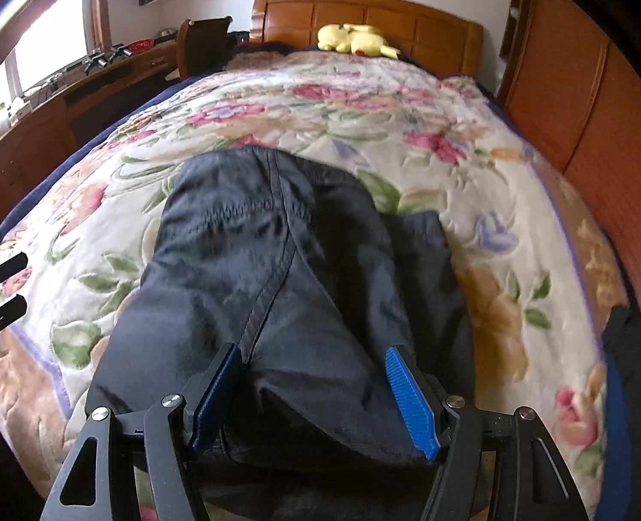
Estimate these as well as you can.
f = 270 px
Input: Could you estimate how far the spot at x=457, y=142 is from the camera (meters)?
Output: 0.547 meters.
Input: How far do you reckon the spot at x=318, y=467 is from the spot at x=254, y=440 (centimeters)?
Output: 3.1 centimeters.
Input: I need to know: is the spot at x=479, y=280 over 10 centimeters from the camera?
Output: Yes.
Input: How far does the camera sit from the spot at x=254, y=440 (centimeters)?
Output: 9.4 centimeters.
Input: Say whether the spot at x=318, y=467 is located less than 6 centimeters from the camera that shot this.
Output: No.
